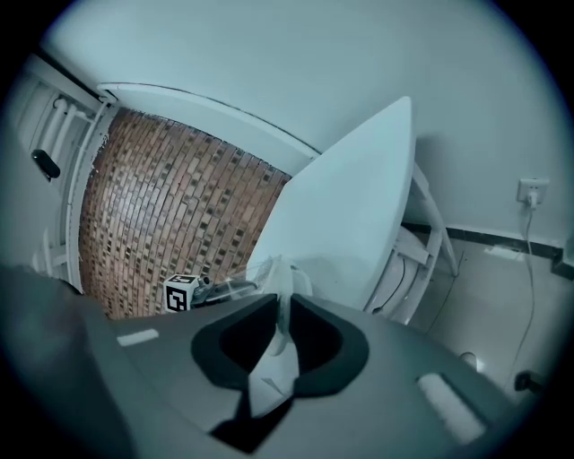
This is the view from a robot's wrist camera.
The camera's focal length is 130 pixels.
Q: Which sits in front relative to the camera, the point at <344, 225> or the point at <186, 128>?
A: the point at <344, 225>
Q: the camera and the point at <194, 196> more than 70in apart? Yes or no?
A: no
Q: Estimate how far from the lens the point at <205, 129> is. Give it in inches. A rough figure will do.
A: 28in
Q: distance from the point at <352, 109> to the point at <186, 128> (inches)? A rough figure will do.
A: 42in
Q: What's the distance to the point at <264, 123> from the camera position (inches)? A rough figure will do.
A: 18in
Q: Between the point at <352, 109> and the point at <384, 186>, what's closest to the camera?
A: the point at <384, 186>
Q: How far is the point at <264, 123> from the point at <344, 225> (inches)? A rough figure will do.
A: 21in
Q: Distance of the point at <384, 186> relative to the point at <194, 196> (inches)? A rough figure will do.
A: 40in
